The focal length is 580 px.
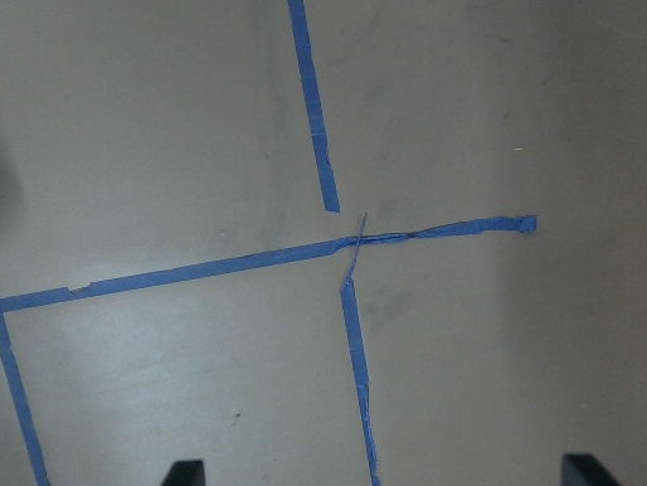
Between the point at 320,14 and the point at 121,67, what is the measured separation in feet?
0.44

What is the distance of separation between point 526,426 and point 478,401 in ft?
0.13

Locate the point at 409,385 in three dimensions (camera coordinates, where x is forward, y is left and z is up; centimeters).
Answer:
(40.9, -6.1, -10.1)

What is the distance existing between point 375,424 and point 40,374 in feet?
0.78

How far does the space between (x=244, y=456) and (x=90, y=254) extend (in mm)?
178

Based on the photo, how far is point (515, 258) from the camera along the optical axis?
398 millimetres

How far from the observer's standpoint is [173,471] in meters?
0.14

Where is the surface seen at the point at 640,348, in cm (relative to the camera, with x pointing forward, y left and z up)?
(40.4, -22.2, -7.4)

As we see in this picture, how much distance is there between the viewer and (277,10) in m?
0.38

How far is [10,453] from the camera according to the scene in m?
0.42

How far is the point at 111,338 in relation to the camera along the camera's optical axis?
408 mm

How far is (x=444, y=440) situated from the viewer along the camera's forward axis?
414mm

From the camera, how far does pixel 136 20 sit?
1.257ft

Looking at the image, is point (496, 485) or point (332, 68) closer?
point (332, 68)

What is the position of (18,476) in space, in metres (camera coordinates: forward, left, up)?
(0.420, 0.220, -0.169)

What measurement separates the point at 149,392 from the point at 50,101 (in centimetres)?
20.7

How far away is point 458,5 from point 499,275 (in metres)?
0.18

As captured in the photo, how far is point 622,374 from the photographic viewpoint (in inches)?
16.00

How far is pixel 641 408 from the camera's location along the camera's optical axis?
409mm

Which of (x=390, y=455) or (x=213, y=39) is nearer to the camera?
(x=213, y=39)

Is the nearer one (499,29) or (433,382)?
(499,29)
